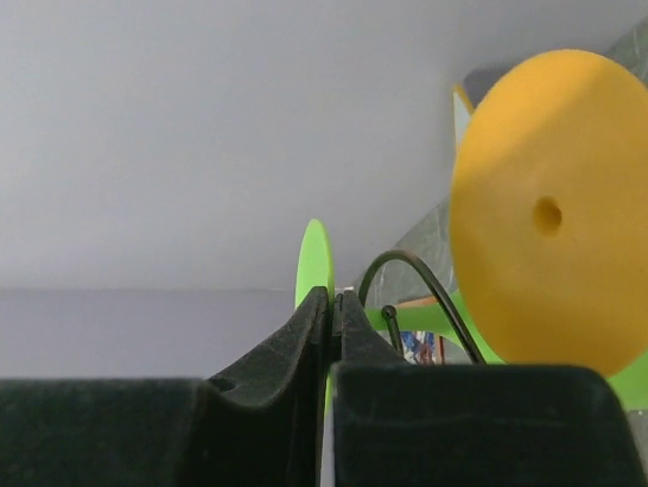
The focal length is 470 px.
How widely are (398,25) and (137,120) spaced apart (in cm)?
28.0

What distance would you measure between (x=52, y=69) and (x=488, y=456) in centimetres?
49.6

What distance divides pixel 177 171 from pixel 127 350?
426mm

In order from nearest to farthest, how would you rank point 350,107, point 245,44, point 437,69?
1. point 245,44
2. point 437,69
3. point 350,107

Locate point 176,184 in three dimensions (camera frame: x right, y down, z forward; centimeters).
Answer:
(-18.8, -7.5, 60.7)

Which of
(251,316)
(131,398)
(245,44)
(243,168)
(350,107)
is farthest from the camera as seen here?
(251,316)

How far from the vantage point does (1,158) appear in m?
0.524

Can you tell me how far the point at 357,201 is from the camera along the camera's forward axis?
69.9 centimetres

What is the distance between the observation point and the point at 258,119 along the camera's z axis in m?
0.512

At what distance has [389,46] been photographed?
1.434ft

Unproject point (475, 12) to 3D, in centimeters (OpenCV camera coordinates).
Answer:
(13.6, -20.8, 40.8)

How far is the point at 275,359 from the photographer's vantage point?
0.089 meters

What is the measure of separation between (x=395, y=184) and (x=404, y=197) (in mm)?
47

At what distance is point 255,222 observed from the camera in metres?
0.723

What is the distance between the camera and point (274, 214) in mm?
706

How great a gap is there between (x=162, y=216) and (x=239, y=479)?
672mm

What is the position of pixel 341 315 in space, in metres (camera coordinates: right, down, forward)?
(0.004, 0.018, 0.116)

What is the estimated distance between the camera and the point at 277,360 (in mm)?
89

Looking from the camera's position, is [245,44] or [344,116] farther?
[344,116]

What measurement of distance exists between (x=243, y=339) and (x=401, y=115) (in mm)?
580

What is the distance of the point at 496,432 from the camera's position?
31 millimetres

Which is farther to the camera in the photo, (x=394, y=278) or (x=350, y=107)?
(x=394, y=278)

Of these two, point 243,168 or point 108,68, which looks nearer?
point 108,68
